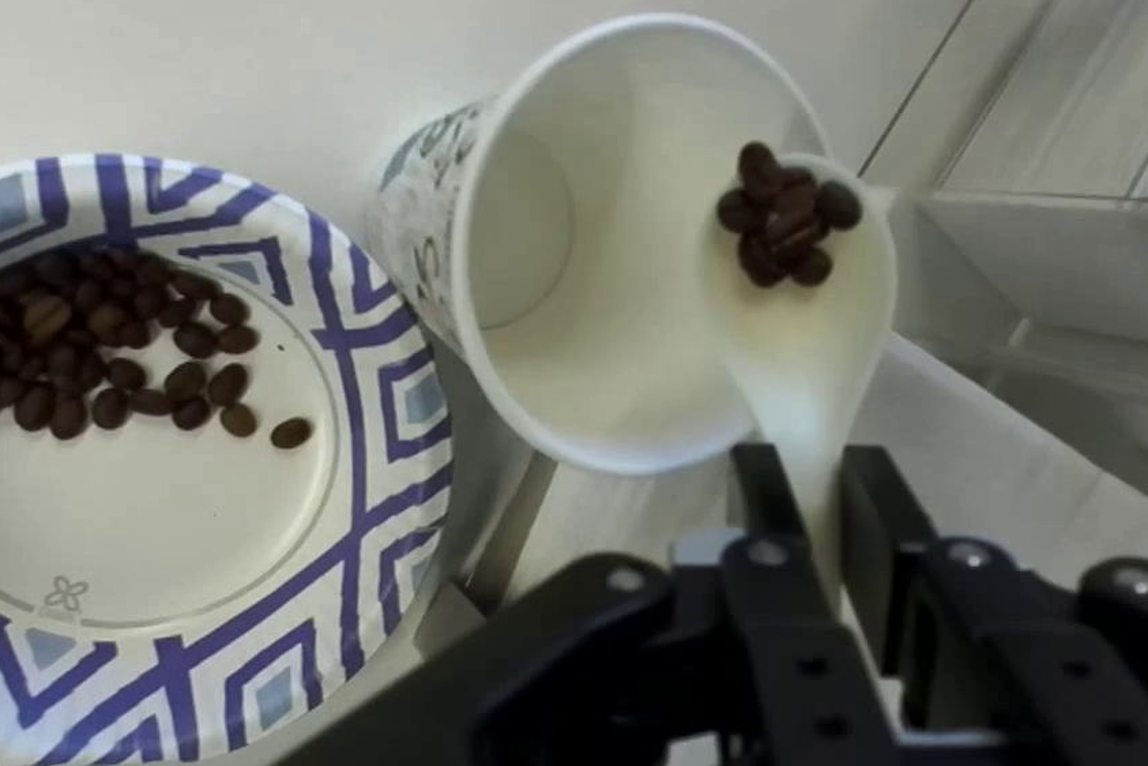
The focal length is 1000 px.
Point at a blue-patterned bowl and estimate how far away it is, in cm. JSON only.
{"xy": [128, 530], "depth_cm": 26.4}
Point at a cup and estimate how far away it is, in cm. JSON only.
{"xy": [529, 231], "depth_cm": 29.4}
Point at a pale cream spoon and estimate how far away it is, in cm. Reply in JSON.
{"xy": [795, 387], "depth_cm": 18.8}
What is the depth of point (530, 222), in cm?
29.4
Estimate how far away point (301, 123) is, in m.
0.264
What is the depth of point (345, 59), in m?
0.265
